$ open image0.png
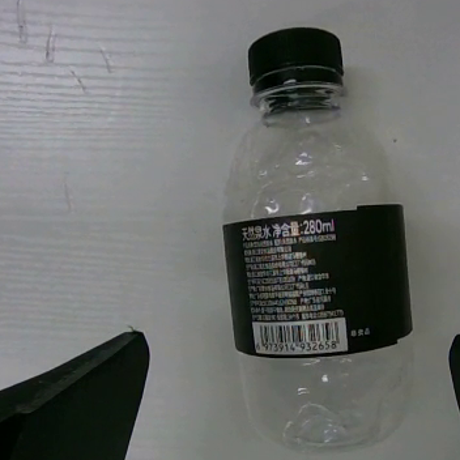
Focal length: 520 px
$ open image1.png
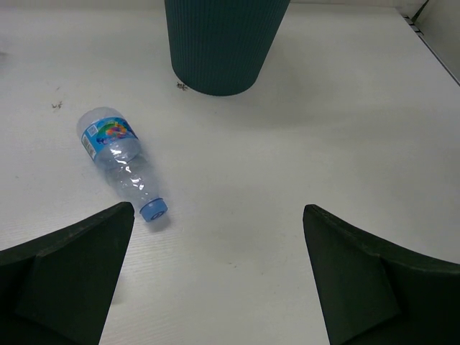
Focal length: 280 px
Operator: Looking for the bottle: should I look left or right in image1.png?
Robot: left
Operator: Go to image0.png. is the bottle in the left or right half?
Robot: right
